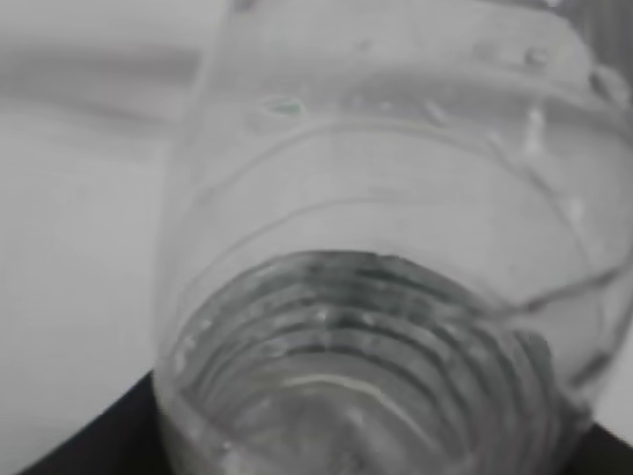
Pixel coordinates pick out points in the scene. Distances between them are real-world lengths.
spatial distance the point at (111, 297) to the point at (144, 60): 8.9 inches
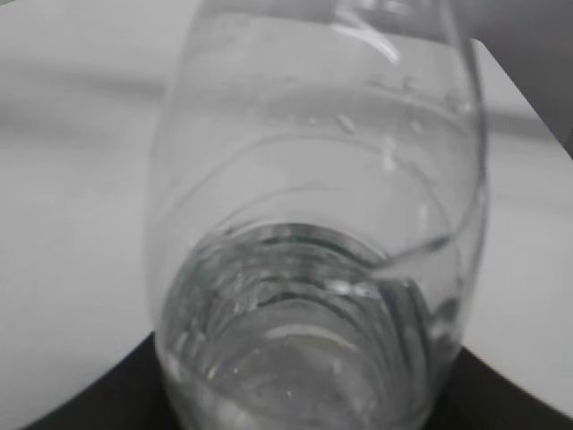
spatial distance the point at (12, 110) to the point at (72, 152): 3.0 inches
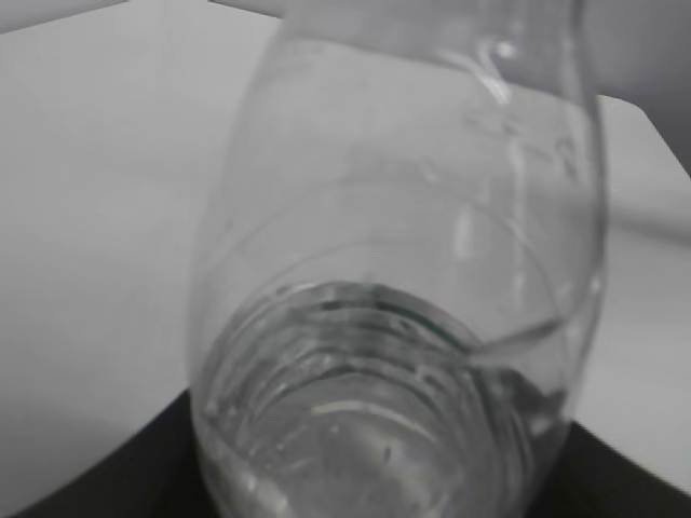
spatial distance the point at (627, 171) to the point at (119, 178): 14.6 inches
